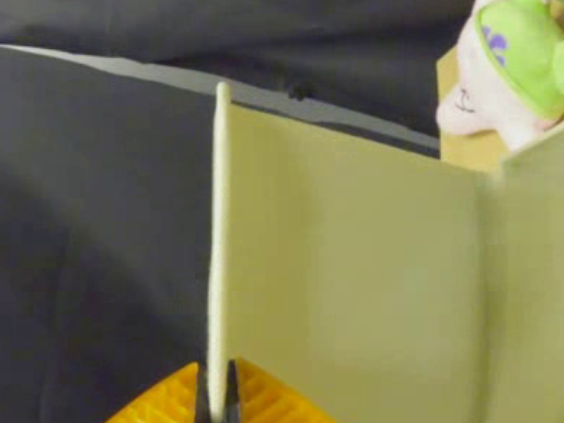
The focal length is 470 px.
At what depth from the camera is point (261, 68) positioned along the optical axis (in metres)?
0.840

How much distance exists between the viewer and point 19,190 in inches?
26.61

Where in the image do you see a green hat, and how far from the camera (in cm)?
(516, 64), 36.1 cm

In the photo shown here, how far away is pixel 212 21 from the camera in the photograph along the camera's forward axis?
2.286 ft

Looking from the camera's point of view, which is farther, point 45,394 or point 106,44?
point 106,44

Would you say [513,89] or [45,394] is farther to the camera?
[45,394]

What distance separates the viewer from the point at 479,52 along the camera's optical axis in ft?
1.295

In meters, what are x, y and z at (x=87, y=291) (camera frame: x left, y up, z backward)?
(0.297, -0.150, -0.676)

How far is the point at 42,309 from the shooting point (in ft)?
2.108

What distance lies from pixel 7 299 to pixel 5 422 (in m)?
0.236

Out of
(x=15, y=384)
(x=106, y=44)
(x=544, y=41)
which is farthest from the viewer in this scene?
(x=106, y=44)

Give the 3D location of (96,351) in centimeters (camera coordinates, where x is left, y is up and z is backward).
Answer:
(27.7, -25.6, -65.4)

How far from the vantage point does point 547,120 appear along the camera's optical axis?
386 mm

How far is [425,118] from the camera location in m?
0.936

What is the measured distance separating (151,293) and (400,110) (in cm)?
63.4

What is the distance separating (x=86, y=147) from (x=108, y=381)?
17.63 inches

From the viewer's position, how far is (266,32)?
714 mm

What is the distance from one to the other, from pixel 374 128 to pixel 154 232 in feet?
1.709
